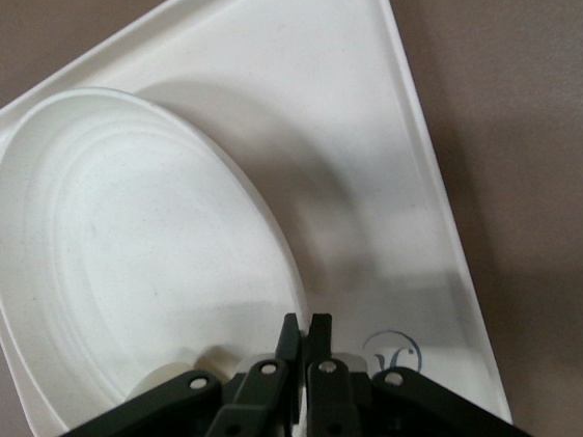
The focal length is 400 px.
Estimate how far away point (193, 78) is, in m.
0.183
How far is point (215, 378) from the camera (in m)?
0.113
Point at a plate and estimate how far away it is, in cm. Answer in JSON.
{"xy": [146, 260], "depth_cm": 20.1}
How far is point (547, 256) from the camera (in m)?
0.139
